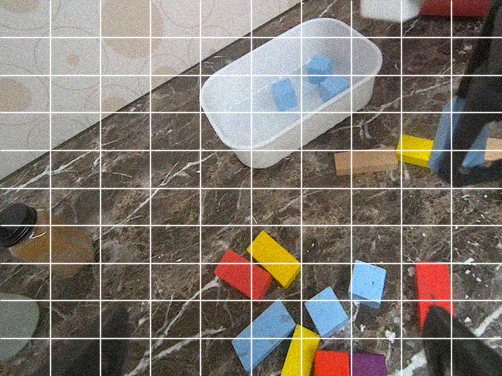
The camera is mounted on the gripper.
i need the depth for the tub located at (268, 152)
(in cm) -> 37.4
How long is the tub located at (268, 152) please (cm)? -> 25.4
